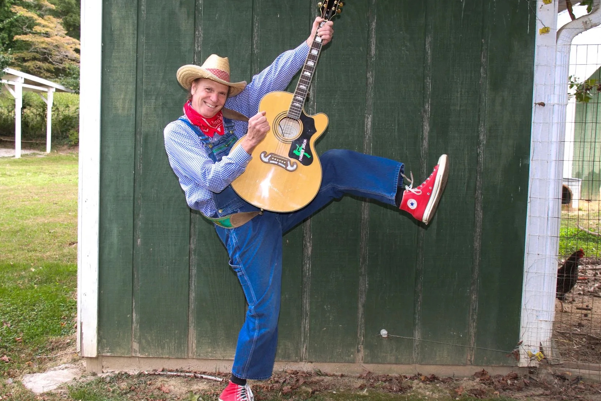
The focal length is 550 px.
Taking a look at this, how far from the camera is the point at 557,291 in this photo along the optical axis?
15.3 ft

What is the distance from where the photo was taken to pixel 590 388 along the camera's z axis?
3268 millimetres

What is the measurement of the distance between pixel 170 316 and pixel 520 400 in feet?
6.91

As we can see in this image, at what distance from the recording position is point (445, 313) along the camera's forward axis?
347 cm

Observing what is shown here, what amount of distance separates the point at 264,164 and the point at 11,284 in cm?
334

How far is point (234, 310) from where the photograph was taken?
3.44 metres

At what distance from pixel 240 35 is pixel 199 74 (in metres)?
0.77

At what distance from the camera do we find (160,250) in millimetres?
3392

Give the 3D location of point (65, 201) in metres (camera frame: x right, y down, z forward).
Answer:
(-4.10, 0.02, 9.54)

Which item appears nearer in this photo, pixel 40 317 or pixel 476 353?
pixel 476 353

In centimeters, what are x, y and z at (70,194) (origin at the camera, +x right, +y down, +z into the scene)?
(-437, -11, 1036)

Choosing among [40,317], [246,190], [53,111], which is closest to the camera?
[246,190]

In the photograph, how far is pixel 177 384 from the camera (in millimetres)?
3265

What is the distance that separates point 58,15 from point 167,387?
1116 inches

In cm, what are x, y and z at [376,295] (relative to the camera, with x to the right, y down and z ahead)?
(47, 59, 345)

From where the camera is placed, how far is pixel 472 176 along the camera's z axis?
342cm

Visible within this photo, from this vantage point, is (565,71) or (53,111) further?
(53,111)

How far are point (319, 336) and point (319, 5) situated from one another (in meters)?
1.96

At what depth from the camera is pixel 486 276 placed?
136 inches

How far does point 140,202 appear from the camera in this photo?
3.36 meters

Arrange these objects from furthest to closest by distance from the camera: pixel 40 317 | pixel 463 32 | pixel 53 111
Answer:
1. pixel 53 111
2. pixel 40 317
3. pixel 463 32

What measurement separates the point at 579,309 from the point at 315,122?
3.21 metres
